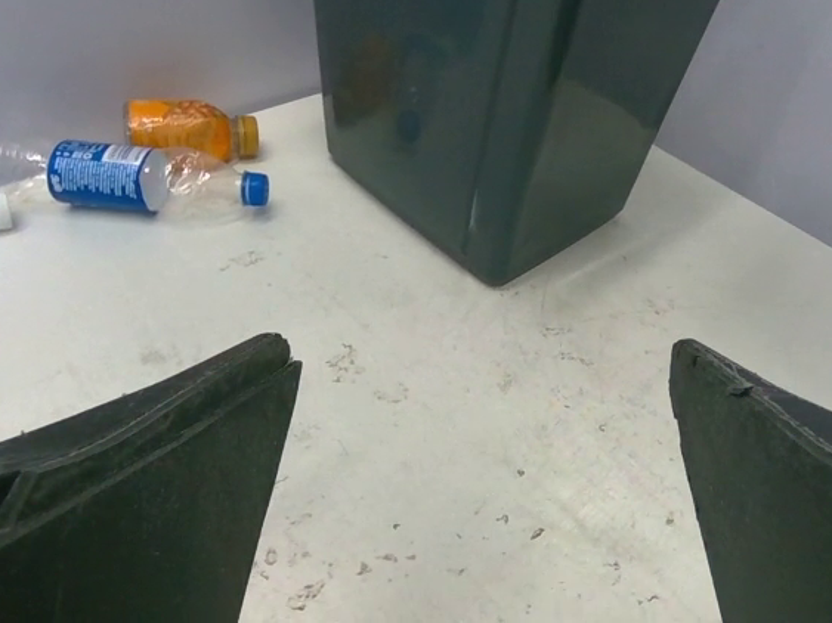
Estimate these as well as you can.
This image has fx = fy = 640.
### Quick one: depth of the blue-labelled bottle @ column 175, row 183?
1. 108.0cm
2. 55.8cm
2.

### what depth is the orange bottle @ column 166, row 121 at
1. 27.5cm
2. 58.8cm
2.

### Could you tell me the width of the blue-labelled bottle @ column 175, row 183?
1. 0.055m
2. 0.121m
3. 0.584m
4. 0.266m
1.

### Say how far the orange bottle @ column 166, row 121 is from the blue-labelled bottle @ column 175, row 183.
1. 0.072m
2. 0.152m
1.

